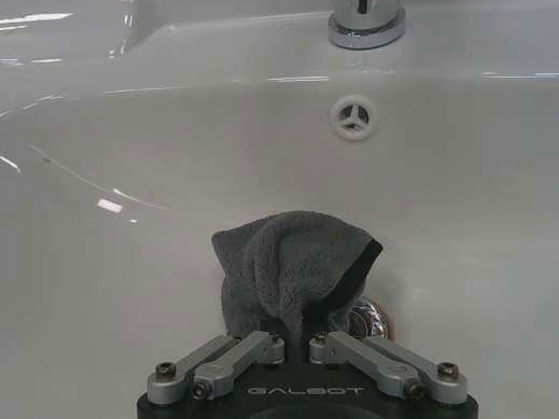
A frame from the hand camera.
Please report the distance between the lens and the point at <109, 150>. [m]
0.307
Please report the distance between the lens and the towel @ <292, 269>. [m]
0.184
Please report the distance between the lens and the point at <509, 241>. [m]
0.252
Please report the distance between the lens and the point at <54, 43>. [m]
0.337
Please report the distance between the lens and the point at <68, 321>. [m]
0.286
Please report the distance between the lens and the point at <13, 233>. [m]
0.303
